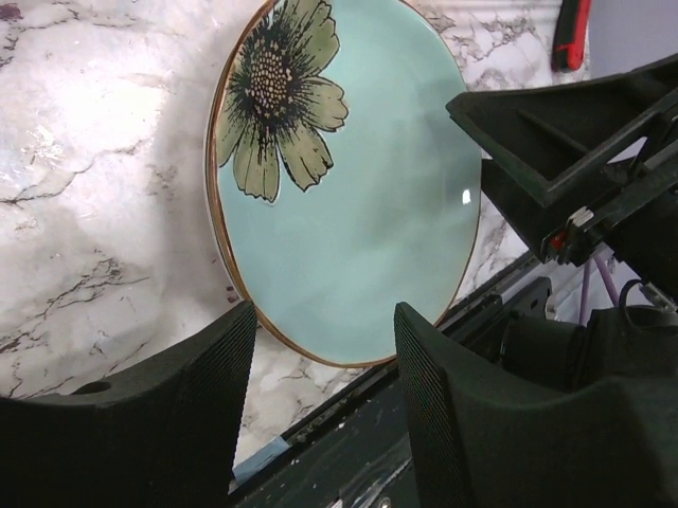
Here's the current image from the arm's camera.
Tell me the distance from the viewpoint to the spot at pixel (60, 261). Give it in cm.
15.2 cm

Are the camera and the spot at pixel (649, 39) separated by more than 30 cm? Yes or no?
Yes

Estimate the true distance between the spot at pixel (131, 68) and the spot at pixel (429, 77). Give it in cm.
16.7 cm

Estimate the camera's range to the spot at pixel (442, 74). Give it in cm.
25.4 cm

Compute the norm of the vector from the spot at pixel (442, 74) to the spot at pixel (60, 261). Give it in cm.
22.6 cm

